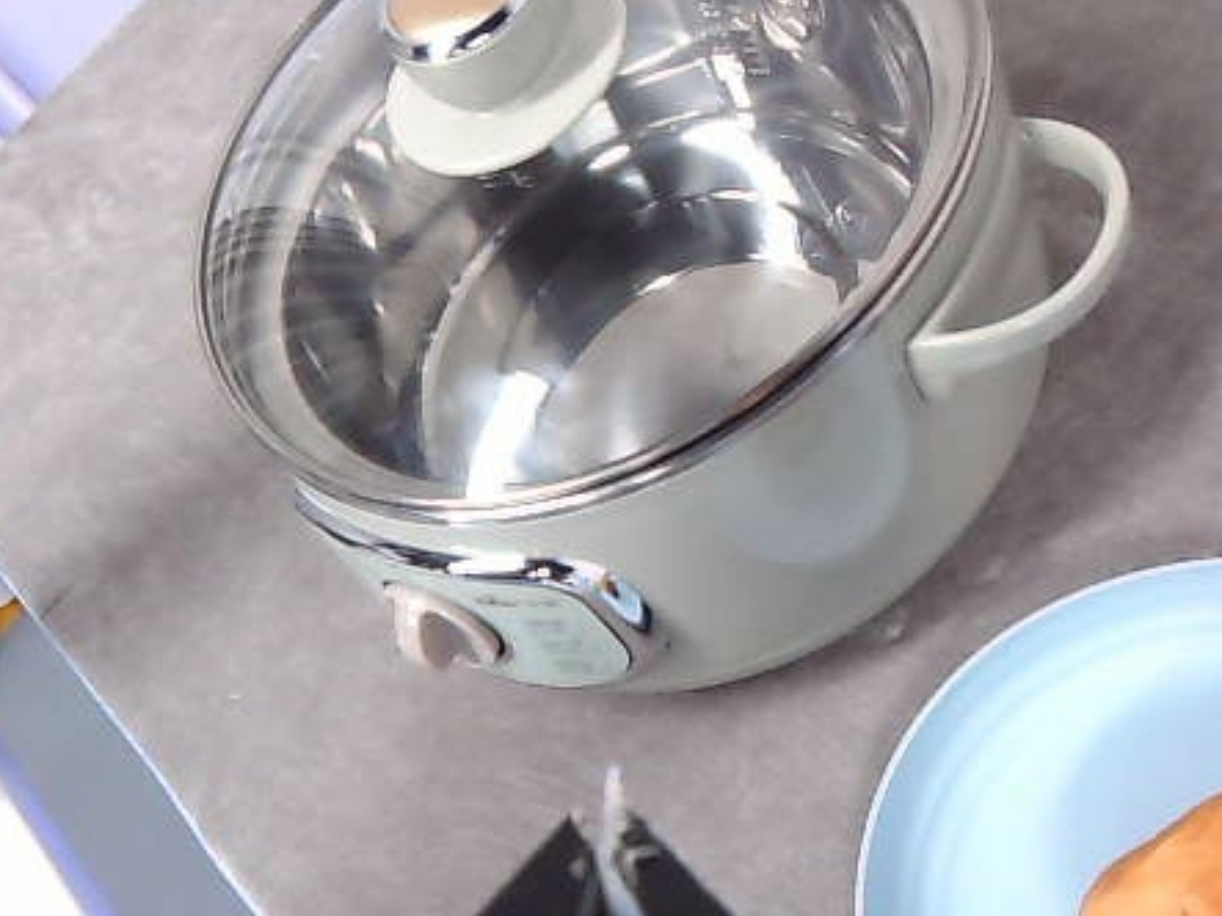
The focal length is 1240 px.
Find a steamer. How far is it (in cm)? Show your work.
Pixel: (801, 500)
Opposite edges: (197, 318), (1079, 318)
Span in the image = 1079 - 197 = 882 px
True span ≈ 24.9 cm
Depth = focal length · true span / span in the image = 1240 · 24.9 / 882 = 35.0 cm
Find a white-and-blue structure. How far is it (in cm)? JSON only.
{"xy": [1, 856], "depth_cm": 53.8}
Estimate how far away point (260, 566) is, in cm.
52.0
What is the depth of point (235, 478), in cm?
54.9
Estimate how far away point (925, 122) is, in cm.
33.3
